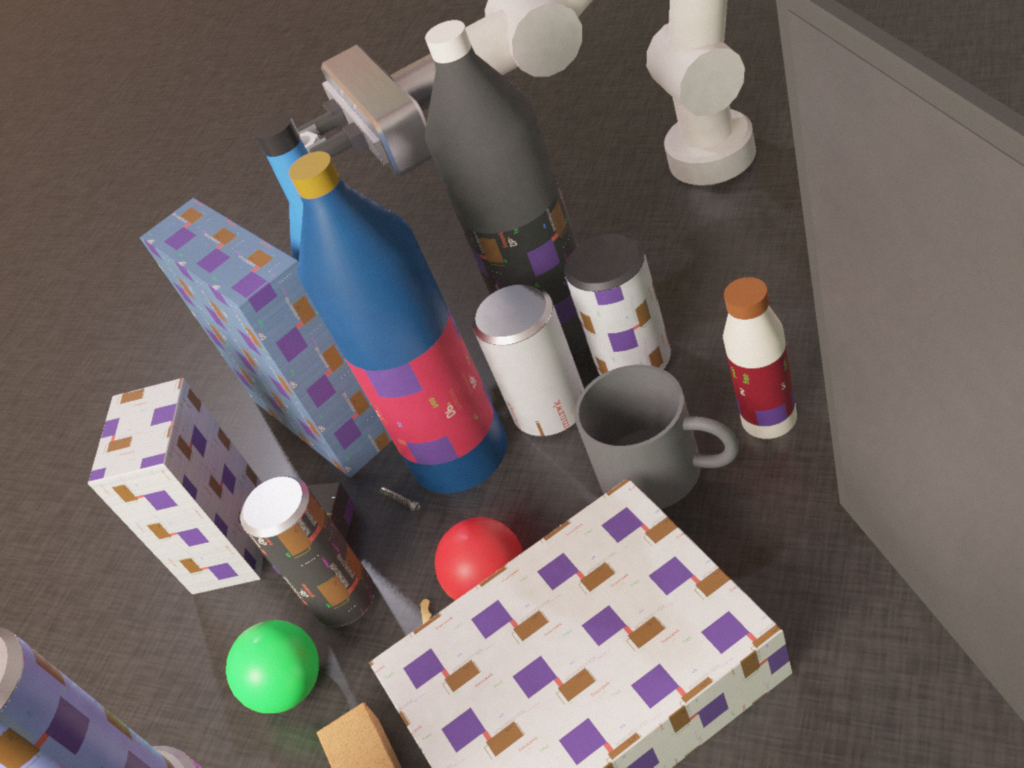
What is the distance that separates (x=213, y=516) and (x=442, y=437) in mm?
190

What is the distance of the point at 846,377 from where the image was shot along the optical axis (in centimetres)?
54.8

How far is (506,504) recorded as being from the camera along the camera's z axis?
88.5 cm

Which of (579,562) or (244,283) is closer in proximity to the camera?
(579,562)

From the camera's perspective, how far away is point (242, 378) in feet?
3.345

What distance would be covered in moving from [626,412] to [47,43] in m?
1.438

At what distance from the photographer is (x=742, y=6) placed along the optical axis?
128.5 cm

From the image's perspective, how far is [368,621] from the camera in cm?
84.7

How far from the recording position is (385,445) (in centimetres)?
96.8

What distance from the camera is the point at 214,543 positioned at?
2.850 ft

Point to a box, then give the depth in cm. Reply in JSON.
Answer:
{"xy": [178, 485], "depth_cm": 81.5}

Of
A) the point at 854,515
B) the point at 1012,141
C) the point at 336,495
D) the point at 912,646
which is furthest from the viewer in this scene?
the point at 336,495

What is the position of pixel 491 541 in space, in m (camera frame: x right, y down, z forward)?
(-0.015, 0.114, 0.787)

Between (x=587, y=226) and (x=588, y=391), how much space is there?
0.307 meters

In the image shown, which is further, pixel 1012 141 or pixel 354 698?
pixel 354 698

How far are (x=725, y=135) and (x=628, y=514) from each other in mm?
462

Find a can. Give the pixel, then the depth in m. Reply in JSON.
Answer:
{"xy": [308, 550], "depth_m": 0.780}

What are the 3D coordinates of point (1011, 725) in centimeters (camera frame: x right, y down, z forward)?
(30.3, 20.7, 65.8)

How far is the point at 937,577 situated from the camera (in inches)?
22.16
